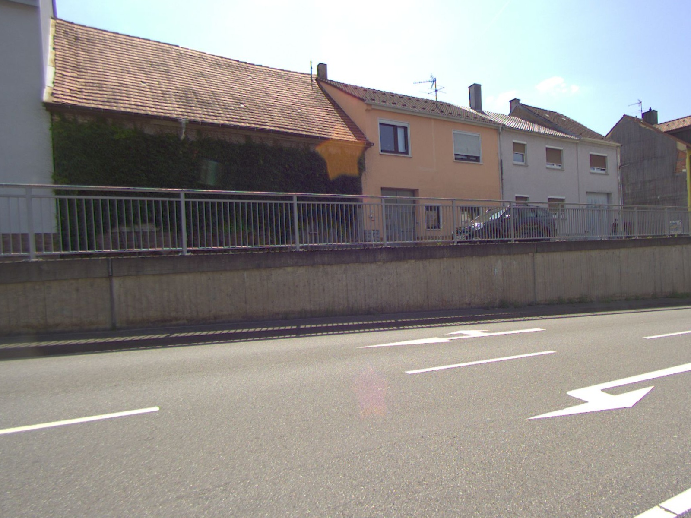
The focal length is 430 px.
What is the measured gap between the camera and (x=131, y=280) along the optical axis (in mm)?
8465

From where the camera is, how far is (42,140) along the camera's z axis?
520 inches

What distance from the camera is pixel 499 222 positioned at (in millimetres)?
13221

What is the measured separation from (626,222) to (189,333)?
1692 centimetres

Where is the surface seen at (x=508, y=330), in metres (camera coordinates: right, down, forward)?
(3.53, 1.47, 8.95)

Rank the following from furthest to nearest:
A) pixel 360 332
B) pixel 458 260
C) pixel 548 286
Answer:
1. pixel 548 286
2. pixel 458 260
3. pixel 360 332

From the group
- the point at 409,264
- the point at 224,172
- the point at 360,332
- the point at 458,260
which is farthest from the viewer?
the point at 224,172

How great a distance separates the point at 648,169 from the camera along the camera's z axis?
3689 cm

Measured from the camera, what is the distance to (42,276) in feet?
25.4

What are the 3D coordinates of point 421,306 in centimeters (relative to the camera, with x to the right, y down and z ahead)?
(210, 127, 1162)

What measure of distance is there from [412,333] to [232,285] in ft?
13.0

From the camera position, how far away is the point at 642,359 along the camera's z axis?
641cm

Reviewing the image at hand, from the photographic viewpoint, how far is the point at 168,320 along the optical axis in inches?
344

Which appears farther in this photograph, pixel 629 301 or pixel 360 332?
pixel 629 301

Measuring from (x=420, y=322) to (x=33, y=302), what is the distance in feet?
25.0

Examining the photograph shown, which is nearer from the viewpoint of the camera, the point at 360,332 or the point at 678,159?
the point at 360,332

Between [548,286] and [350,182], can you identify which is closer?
[548,286]

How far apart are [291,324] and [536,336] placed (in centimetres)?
499

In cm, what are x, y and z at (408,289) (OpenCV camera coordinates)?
(171, 80, 1145)

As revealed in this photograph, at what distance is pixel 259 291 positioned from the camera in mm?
9566

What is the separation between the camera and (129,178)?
14.0m

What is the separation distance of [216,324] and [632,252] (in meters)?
16.4

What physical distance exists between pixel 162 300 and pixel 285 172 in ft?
30.3
